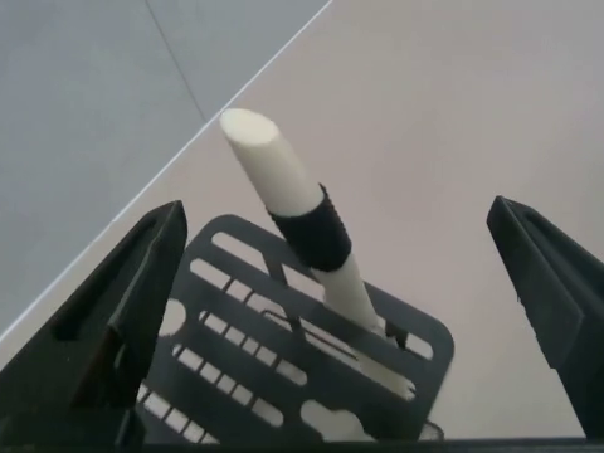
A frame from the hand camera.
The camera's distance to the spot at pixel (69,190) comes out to 0.495m.
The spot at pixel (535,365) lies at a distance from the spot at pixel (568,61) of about 0.455m.
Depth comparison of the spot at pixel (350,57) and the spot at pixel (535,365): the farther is the spot at pixel (350,57).
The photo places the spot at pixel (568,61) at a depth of 0.565m.
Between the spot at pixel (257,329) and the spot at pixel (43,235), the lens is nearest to the spot at pixel (257,329).
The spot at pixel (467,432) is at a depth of 0.315m.
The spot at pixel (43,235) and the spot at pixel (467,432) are 0.490m apart.
